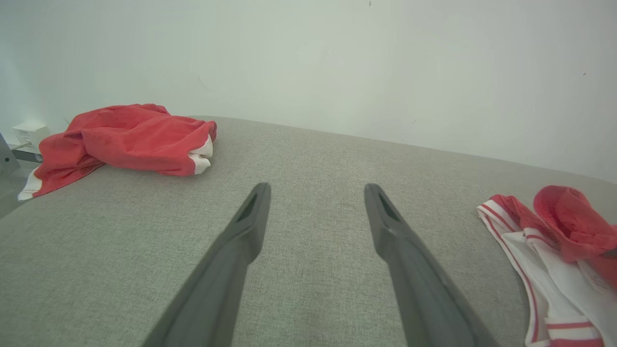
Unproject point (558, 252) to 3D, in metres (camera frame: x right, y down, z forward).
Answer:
(0.234, 0.081, 0.211)

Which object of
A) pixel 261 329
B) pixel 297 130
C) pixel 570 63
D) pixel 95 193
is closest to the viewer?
pixel 261 329

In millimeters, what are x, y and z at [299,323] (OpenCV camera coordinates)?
(-7, 117, 173)

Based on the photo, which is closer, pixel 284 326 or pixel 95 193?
pixel 284 326

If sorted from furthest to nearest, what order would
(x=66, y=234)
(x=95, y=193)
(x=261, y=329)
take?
(x=95, y=193) → (x=66, y=234) → (x=261, y=329)

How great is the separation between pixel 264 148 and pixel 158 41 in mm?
482

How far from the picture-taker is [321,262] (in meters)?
0.211

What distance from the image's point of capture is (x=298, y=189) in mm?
286

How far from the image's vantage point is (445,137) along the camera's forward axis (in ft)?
2.165

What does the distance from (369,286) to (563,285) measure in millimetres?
178

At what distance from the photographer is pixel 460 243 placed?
24.2 cm

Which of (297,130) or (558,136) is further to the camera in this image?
(558,136)

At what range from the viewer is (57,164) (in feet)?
0.897

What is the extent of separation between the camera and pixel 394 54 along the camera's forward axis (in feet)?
1.848

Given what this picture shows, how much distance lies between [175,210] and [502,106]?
768 mm

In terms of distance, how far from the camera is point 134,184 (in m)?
0.275

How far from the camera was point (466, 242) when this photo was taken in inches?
9.62

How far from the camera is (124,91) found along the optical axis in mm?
657

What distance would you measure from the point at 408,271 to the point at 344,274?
150 mm

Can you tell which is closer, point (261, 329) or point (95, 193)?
point (261, 329)

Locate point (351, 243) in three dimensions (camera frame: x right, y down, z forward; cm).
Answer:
(4.1, 7.5, 22.9)

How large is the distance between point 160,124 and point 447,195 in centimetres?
38.1

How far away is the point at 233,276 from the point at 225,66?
639 mm
